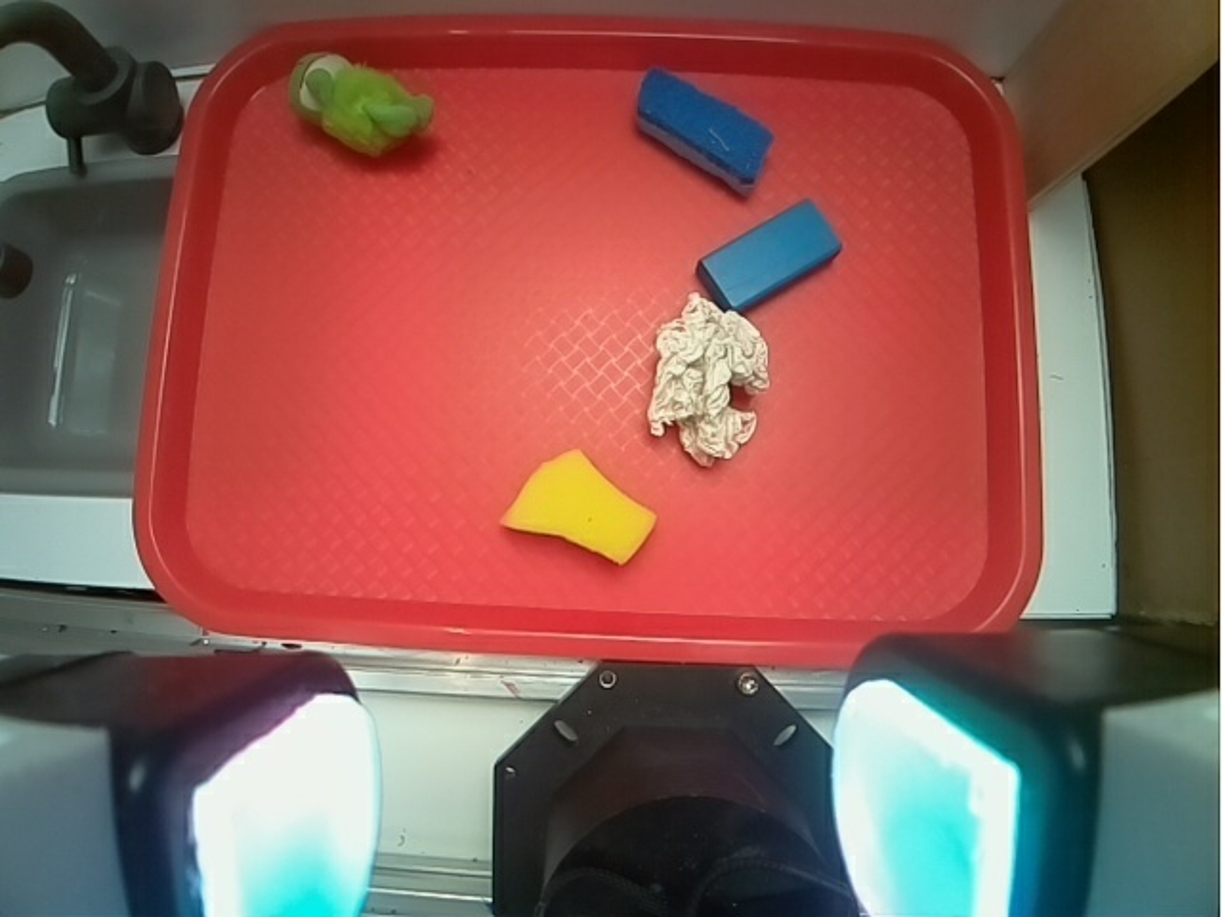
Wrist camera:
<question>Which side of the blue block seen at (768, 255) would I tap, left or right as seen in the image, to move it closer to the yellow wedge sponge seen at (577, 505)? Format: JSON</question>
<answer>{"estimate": "right"}</answer>
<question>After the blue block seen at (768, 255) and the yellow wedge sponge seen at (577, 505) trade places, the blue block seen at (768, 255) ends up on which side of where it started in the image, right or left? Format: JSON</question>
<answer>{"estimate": "left"}</answer>
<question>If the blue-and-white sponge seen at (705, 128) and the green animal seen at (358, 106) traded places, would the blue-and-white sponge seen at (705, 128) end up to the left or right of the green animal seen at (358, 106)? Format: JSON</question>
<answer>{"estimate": "left"}</answer>
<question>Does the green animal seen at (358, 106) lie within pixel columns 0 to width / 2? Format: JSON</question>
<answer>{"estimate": "yes"}</answer>
